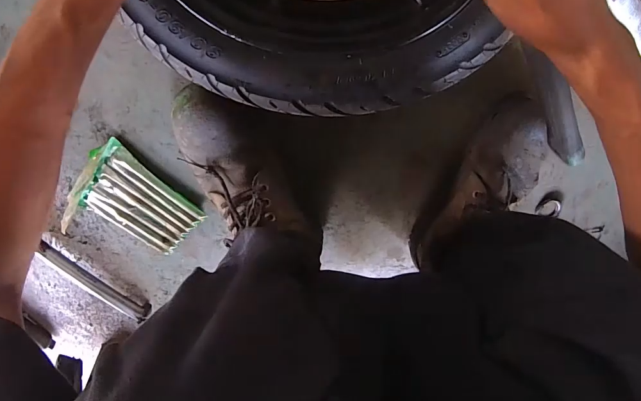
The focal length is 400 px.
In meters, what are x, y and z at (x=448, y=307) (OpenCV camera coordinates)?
(0.204, 0.166, 0.582)

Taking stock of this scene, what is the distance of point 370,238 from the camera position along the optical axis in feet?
1.900

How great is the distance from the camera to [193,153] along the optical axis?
1.392 ft

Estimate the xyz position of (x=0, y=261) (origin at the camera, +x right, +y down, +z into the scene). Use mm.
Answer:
(-189, 40, 177)

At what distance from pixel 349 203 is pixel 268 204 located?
0.149 metres

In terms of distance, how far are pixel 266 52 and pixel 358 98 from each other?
9.3 cm

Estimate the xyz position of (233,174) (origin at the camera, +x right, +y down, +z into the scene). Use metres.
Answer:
(-0.095, -0.029, 0.427)

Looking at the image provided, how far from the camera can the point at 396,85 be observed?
341 mm

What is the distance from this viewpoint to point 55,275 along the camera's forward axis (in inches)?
25.13

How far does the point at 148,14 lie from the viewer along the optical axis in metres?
0.289

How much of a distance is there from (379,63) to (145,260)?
19.26 inches

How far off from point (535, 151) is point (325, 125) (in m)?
0.261

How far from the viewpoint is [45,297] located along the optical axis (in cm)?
67.8

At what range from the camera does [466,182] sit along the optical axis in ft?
1.499

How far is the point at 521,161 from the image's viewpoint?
43.1 cm

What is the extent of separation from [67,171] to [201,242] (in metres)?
0.235

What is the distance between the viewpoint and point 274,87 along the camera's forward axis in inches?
13.39
